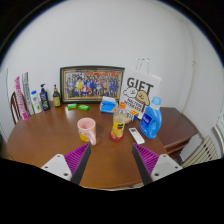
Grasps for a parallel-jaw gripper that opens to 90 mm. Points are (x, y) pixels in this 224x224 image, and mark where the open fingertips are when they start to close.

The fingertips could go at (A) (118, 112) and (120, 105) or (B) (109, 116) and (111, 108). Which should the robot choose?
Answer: A

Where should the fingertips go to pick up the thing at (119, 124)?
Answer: [[113, 107], [128, 111]]

